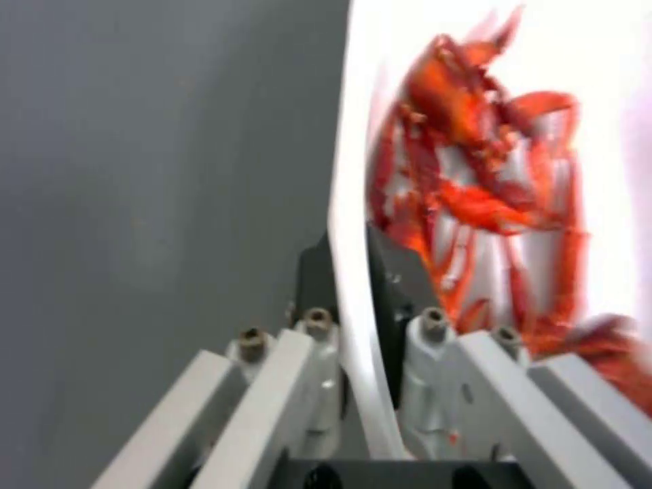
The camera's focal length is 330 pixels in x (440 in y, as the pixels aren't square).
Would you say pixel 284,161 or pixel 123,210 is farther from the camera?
Pixel 284,161
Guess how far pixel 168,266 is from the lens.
151mm
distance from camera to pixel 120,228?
149mm
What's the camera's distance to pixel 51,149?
150mm
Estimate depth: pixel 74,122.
155mm
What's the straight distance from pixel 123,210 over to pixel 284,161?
79mm
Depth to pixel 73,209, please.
146mm
